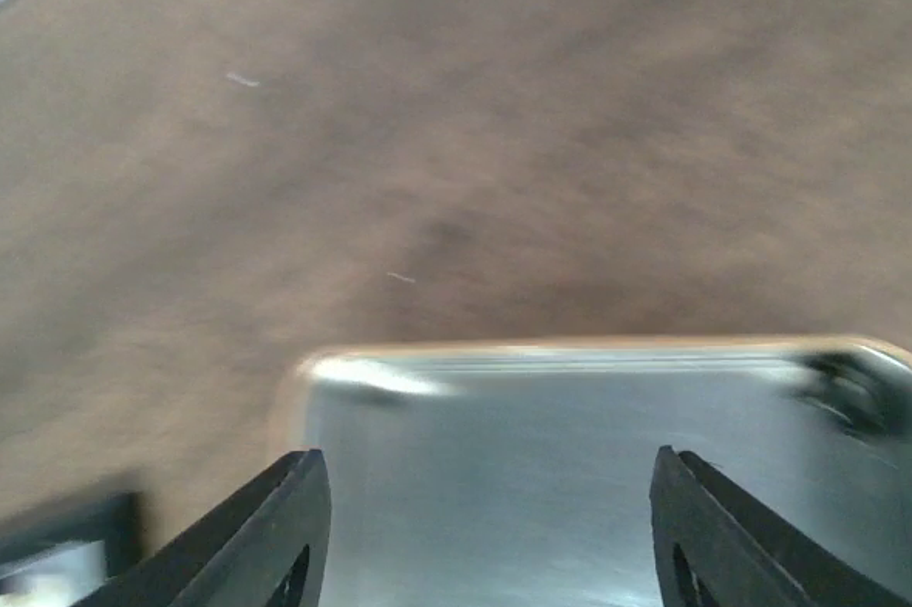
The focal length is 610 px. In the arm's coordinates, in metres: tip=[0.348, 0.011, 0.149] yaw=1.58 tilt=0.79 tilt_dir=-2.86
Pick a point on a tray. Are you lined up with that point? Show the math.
Tray: pixel (490, 465)
Spot straight below the gripper: (583, 479)
Offset right in the image ≈ -0.034 m
Offset up in the image ≈ 0.004 m
Image right, in the arm's axes = (cos(yaw), sin(yaw)) = (cos(1.58), sin(1.58)) = (-0.009, 1.000)
Image up, in the arm's axes = (-sin(yaw), cos(yaw)) = (-1.000, -0.009)
Move = offset right * image right + offset up * image up = -0.034 * (-0.009, 1.000) + 0.004 * (-1.000, -0.009) = (-0.004, -0.034) m
Goal = tip + move = (0.348, 0.011) + (-0.004, -0.034) = (0.344, -0.023) m
Length of the move = sqrt((-0.004)^2 + (-0.034)^2) = 0.034 m
Lined up (within 0.02 m)? 0.034 >= 0.02, so no
